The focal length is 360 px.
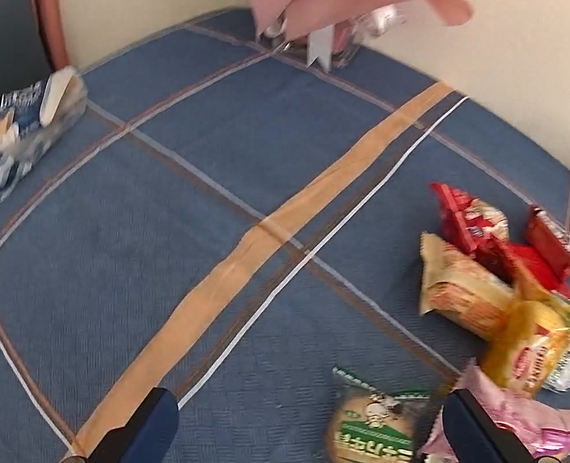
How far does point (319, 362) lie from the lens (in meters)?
0.211

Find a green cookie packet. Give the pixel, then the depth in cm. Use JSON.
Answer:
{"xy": [369, 439], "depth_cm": 16.8}

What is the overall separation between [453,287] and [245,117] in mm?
257

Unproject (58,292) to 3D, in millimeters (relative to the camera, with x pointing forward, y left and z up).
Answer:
(226, 172, -38)

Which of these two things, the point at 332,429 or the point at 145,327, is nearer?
the point at 332,429

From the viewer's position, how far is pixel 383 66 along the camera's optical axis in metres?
0.461

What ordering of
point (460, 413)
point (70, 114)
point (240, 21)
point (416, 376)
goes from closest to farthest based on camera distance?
1. point (460, 413)
2. point (416, 376)
3. point (70, 114)
4. point (240, 21)

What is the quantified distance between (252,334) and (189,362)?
44mm

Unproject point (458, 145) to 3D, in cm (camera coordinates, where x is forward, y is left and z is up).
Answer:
(36.2, -19.2, 10.5)

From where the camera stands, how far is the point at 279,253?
25.7cm

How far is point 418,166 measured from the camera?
0.329 m

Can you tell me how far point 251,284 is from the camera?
0.240 metres

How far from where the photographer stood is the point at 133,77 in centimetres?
40.6

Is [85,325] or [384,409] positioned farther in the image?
[85,325]

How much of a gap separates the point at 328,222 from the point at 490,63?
359 millimetres

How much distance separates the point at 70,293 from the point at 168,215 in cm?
9.8

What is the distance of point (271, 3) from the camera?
1.037 ft

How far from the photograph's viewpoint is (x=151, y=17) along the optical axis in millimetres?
689
